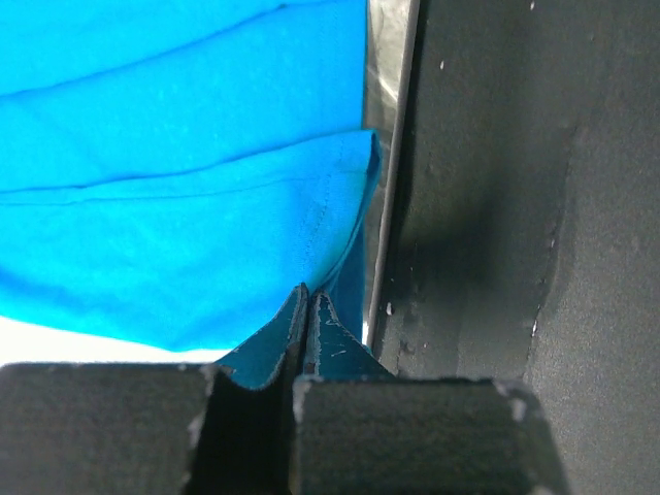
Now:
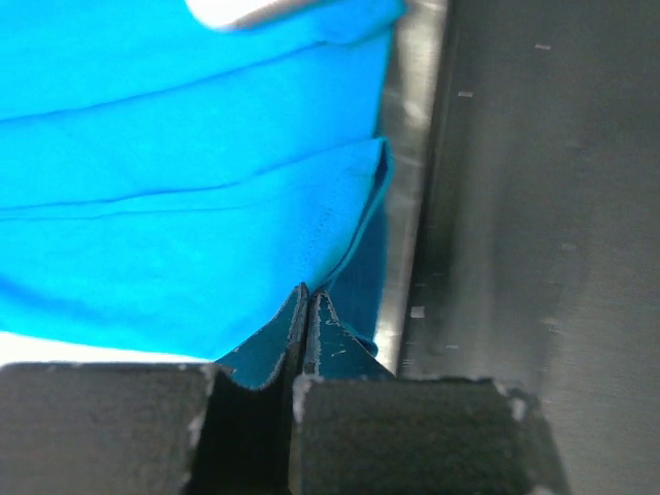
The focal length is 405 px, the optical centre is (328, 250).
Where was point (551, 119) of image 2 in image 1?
[540, 94]
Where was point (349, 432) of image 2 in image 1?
on the gripper
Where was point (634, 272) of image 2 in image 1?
[627, 273]
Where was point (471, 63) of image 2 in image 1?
[451, 28]
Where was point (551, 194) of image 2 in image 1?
[537, 183]
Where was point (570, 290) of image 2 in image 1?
[554, 290]
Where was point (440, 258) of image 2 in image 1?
[415, 252]
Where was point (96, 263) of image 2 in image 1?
[73, 250]
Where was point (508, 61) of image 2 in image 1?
[493, 25]
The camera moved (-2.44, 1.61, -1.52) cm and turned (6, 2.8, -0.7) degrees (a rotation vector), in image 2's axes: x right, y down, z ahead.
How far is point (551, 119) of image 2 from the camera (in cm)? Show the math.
Match in image 1: (540, 94)
Lens distortion: small
Corrected for the turn = (540, 94) rotated by (-6, -2.8, 0.7) degrees = (510, 146)
Disparity in x = 510 - 551 = -41 px
Pixels from centre = 510 - 328 = 182 px
Depth = (focal length × move right - pixels from centre × move ahead) / disparity = (405 × (-2.44) - 182 × (-1.52)) / (-41) = (-988.2 - (-276.64)) / (-41) = -711.56 / (-41) = 17.4 cm
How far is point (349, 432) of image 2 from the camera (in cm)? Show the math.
Match in image 1: it moves with the camera, so can't triangulate
Depth by eye ≈ 3.0 cm
